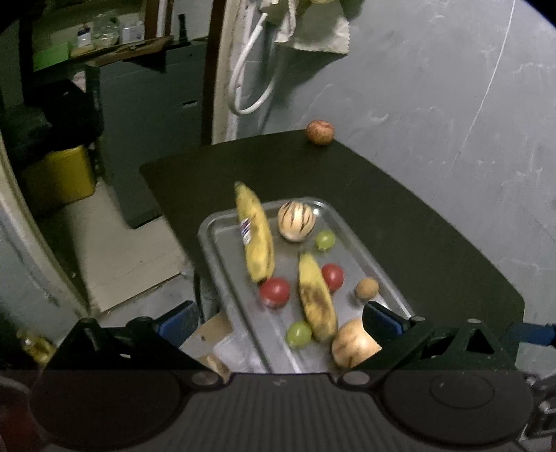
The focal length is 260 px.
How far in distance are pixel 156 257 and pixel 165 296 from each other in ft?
0.74

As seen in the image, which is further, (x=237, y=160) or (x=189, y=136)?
(x=189, y=136)

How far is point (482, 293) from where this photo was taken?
0.36m

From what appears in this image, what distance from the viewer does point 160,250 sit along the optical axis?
3.915ft

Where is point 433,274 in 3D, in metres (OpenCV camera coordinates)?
(0.247, 0.055, 0.369)

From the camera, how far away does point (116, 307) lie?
0.95 metres

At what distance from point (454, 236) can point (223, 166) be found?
0.49m

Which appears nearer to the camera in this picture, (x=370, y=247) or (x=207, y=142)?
(x=370, y=247)

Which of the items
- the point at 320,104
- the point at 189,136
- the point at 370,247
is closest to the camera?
the point at 370,247

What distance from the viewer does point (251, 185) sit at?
428mm

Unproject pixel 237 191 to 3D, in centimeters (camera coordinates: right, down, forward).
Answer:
(-5.9, -6.5, 33.2)

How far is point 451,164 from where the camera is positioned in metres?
0.44

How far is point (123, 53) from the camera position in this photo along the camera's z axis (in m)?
0.63

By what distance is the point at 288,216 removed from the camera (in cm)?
32.3

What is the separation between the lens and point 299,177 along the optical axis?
0.47 m

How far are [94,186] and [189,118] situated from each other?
870 millimetres

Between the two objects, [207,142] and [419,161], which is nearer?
[419,161]

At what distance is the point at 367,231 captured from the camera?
1.326 feet

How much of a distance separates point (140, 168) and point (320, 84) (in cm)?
49.8

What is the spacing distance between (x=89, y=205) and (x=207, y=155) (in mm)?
1354

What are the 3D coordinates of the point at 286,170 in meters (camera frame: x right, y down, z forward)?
(0.007, -0.134, 0.480)

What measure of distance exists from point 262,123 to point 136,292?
88.9 cm

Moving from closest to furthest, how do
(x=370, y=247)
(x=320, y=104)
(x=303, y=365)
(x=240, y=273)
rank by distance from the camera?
1. (x=303, y=365)
2. (x=240, y=273)
3. (x=370, y=247)
4. (x=320, y=104)
